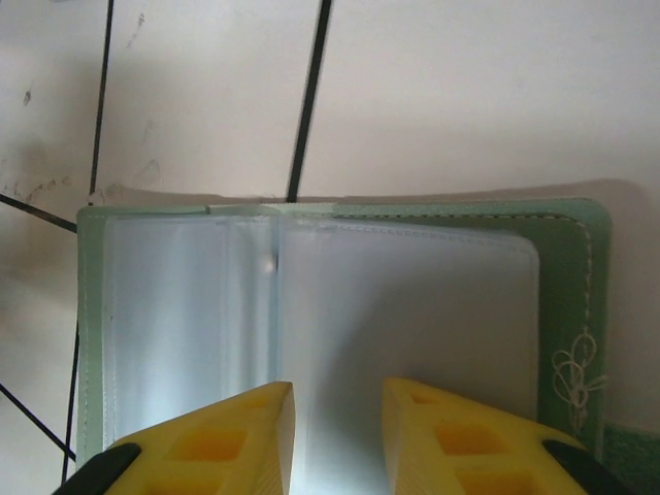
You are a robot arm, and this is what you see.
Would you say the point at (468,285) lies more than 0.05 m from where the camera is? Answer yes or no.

yes

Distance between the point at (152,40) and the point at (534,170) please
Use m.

I'd say 0.132 m.

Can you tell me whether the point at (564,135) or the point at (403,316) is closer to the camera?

The point at (564,135) is nearer.

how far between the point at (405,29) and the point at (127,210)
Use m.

About 0.112 m, straight-line.

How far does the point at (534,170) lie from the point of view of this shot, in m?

Maybe 0.081 m.

